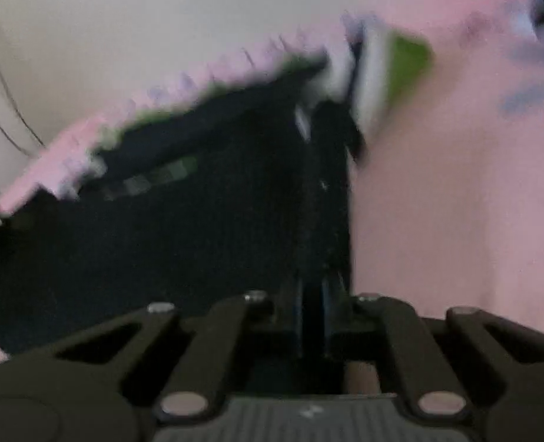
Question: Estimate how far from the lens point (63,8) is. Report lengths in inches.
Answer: around 24.0 in

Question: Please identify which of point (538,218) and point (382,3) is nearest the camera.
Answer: point (538,218)

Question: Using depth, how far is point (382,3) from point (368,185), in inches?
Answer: around 13.0 in

